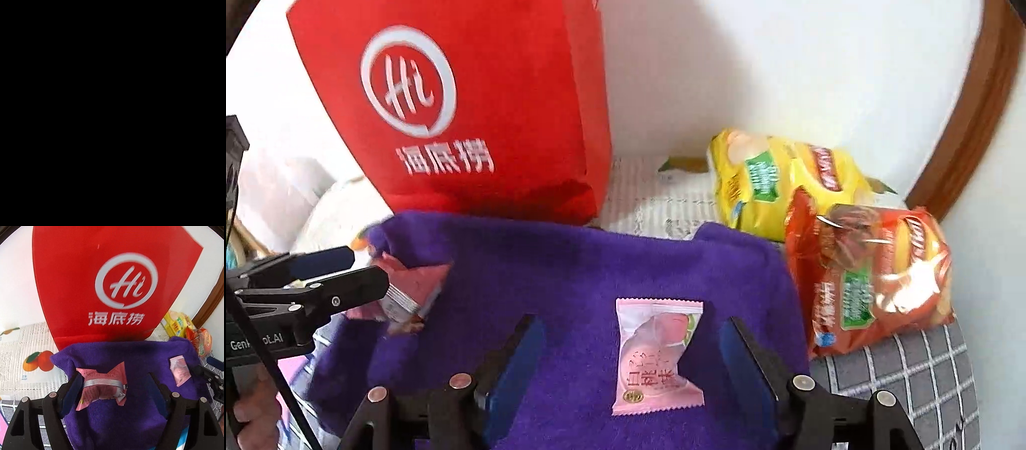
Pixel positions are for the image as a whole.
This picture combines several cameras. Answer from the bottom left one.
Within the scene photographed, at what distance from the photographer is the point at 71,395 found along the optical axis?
0.077 metres

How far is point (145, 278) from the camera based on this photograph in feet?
0.388

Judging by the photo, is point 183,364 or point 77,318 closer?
point 77,318

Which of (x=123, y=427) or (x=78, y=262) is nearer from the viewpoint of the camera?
(x=78, y=262)

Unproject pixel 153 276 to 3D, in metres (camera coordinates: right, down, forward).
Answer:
(0.053, -0.083, 0.116)

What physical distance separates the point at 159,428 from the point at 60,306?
0.903 ft

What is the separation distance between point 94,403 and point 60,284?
18.7 cm

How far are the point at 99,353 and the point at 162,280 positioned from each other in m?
0.167

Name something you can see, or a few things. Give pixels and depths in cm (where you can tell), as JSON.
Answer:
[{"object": "dark pink snack packet", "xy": [102, 386], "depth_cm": 13.1}, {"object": "tall red paper bag", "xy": [116, 286], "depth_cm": 12.2}, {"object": "pale pink peach candy packet", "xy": [179, 371], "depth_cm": 21.4}, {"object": "fruit-print cloth", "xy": [12, 360]}, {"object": "orange-red chip bag", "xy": [200, 341], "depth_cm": 26.0}, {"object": "yellow chip bag", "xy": [178, 326], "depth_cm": 29.0}]

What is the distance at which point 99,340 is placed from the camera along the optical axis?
0.206 metres

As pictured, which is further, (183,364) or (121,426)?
(183,364)

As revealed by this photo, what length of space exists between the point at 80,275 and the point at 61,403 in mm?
123

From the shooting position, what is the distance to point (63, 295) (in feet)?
0.370

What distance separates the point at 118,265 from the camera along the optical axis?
9.9 cm

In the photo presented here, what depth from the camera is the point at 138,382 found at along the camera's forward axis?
0.651 feet

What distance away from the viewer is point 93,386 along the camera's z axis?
0.423 ft

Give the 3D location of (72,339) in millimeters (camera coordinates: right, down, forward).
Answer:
(-73, 3, 187)

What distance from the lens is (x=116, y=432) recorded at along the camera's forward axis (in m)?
0.129
